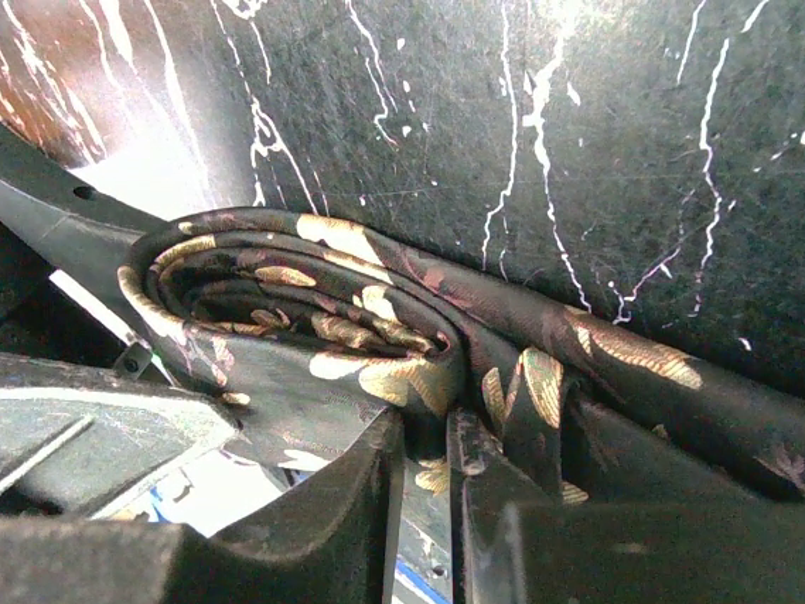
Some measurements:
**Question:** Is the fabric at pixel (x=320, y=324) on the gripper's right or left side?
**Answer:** left

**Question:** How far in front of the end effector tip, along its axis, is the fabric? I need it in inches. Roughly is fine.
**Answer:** about 1 inch

